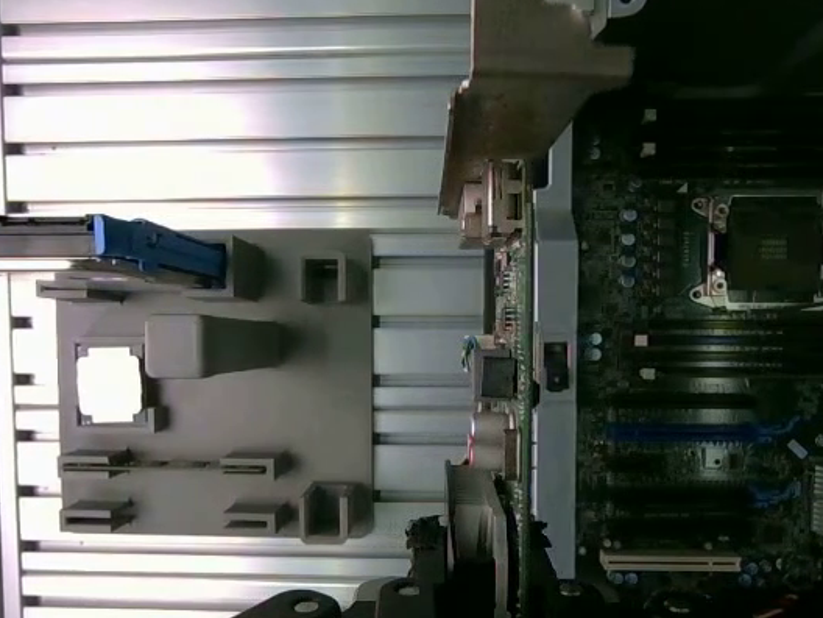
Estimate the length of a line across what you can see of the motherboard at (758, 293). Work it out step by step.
Real size: about 30.4 cm
Edge pixels: (758, 103), (758, 587)
Size in the image = 587 - 103 = 484 px
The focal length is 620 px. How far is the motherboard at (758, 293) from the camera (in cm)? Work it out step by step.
Distance = focal length * real size / size in the image = 620 * 30.4 / 484 = 38.9 cm
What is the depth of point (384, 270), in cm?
41.5
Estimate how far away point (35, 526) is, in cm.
43.8
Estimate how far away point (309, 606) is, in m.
0.100
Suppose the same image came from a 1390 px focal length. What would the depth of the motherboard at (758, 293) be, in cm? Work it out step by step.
Distance = focal length * real size / size in the image = 1390 * 30.4 / 484 = 87.3 cm
